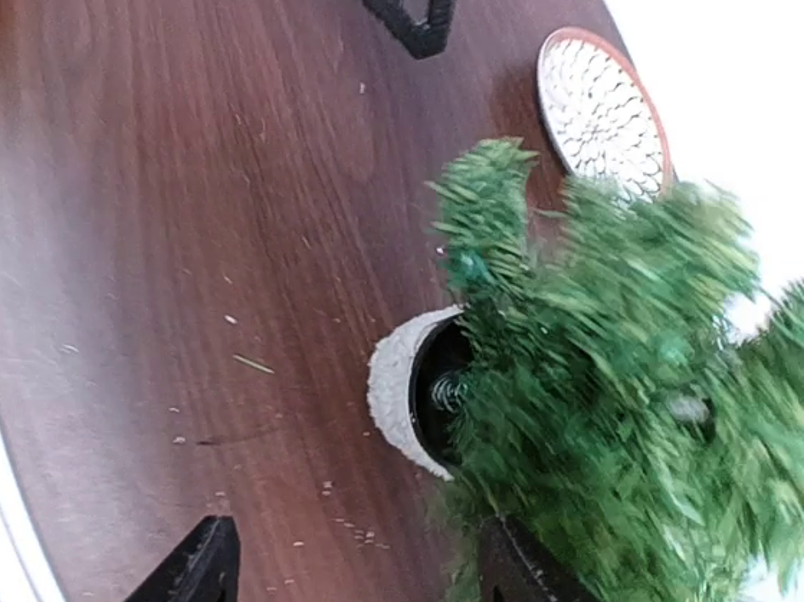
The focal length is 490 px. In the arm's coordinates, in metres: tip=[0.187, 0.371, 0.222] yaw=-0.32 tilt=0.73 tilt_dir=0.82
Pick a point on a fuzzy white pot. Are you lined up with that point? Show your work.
Fuzzy white pot: at (396, 351)
Where the gripper would land if lowered vertically: (239, 452)
Error right in the picture ≈ 0.087 m
Error up in the picture ≈ 0.061 m
Picture right, in the arm's axes = (cos(yaw), sin(yaw)) = (cos(-0.32), sin(-0.32)) = (0.949, -0.315)
Picture up, in the arm's axes = (-sin(yaw), cos(yaw)) = (0.315, 0.949)
Move = error right * picture right + error up * picture up = 0.087 * (0.949, -0.315) + 0.061 * (0.315, 0.949) = (0.102, 0.030) m
New position = tip + move = (0.187, 0.371) + (0.102, 0.030) = (0.289, 0.401) m
Distance to move = sqrt(0.102^2 + 0.030^2) = 0.106 m
Lined up (within 0.02 m)? 0.106 >= 0.02, so no
